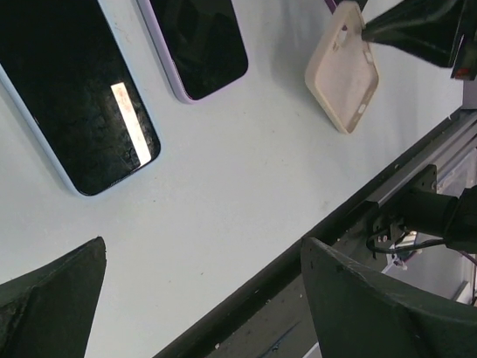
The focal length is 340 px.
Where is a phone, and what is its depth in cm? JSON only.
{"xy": [50, 46], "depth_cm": 19.9}
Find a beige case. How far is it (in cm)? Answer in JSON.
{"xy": [341, 72], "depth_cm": 33.0}
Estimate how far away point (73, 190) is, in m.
0.225
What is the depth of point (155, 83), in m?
0.253
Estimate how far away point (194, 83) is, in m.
0.260
